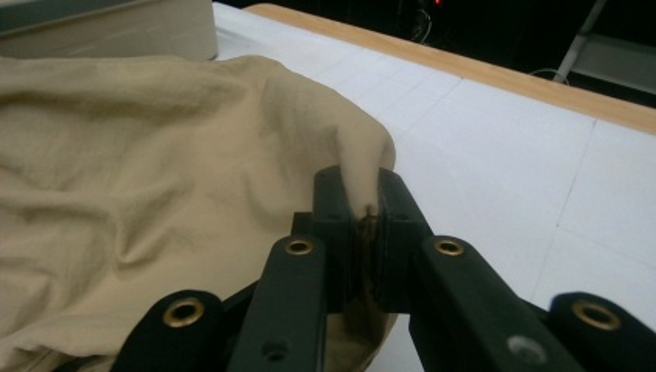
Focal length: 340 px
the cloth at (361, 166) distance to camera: 106 mm
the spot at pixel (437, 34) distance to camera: 1775 mm
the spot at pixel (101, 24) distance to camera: 275 mm
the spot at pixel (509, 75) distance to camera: 386 mm
